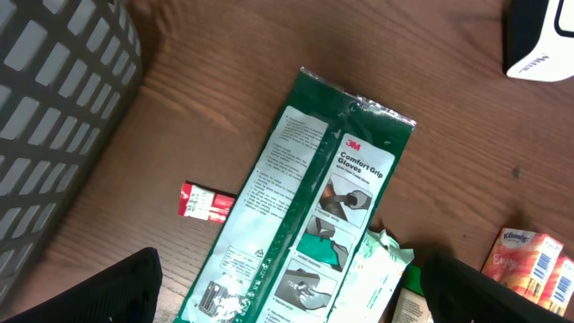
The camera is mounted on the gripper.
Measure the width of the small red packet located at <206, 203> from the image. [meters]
0.032m
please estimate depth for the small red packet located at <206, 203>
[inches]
11.9in
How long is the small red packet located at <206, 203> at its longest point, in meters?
0.053m
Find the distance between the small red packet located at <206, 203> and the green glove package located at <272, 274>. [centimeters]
9.8cm
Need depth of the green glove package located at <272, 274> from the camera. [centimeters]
28.5cm
